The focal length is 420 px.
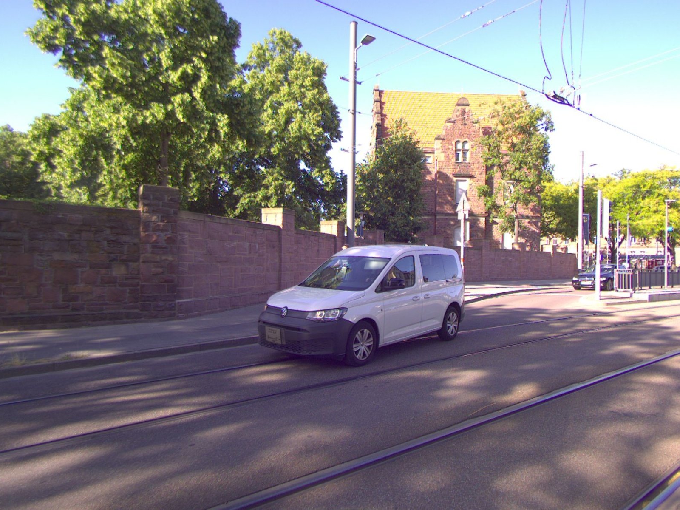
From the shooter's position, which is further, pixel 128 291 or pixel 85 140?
pixel 85 140

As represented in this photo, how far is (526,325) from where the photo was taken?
967cm

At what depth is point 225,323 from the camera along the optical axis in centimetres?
853

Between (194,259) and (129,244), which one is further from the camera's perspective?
(194,259)

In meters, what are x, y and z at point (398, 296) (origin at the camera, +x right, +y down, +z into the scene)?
(0.98, 0.66, 6.88)

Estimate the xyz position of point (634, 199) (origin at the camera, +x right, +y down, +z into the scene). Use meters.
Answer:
(35.98, -6.48, 49.87)

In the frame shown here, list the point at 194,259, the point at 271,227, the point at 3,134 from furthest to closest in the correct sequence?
the point at 3,134 → the point at 271,227 → the point at 194,259

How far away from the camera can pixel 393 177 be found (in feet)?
83.7

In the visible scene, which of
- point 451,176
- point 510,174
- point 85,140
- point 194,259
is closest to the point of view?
point 194,259

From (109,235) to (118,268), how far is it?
0.66 m

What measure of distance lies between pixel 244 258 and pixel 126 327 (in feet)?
12.7

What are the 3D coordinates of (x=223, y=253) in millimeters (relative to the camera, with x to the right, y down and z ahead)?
(-2928, -43, 10651)

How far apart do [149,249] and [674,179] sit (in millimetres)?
60402

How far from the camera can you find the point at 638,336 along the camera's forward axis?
811 centimetres

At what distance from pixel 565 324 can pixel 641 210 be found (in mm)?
48328

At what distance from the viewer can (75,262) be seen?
8377mm

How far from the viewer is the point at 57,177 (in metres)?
14.7

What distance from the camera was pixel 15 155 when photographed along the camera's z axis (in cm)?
6090

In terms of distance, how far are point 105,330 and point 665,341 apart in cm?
1042

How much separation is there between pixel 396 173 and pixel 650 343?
1982 centimetres

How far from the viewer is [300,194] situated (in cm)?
3370

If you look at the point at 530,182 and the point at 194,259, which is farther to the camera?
the point at 530,182

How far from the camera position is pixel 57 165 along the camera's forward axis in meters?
15.6
